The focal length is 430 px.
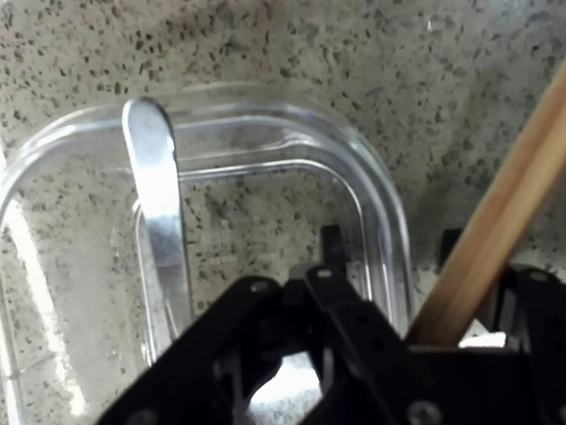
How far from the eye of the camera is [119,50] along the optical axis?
18.7 cm

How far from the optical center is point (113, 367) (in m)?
0.205

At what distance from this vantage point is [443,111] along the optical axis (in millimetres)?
160

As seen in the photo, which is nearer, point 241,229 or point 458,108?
point 458,108

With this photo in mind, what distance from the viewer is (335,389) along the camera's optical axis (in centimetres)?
8.2

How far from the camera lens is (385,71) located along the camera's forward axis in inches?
6.44

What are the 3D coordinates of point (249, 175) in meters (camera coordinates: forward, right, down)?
(0.180, -0.014, -0.015)

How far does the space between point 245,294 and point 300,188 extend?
6.9 cm

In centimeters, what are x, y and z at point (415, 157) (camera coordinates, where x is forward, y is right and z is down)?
(16.4, 5.1, -2.1)

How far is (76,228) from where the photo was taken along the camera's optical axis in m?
0.201

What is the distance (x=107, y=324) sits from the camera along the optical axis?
20.3 cm

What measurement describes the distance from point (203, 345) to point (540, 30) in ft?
0.509

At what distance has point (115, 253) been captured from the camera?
0.198 m

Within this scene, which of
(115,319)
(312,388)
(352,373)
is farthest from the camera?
(115,319)

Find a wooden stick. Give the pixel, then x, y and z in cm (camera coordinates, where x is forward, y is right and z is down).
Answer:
[536, 165], at (10.8, 6.7, -1.2)

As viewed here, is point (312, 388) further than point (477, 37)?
No

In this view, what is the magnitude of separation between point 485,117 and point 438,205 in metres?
0.037
